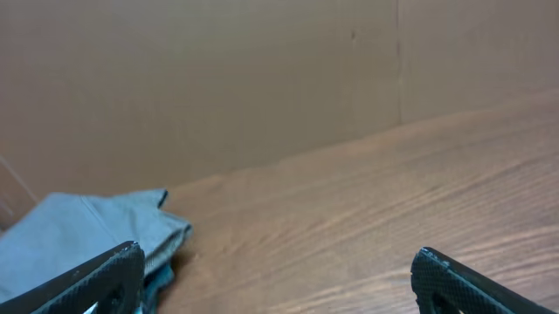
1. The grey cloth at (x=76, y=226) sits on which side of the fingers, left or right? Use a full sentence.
In the photo, the grey cloth at (x=76, y=226) is found to the left of the gripper.
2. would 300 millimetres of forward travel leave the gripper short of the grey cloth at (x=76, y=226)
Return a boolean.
false
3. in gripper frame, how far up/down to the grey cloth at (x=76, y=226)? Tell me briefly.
Move 154 millimetres down.
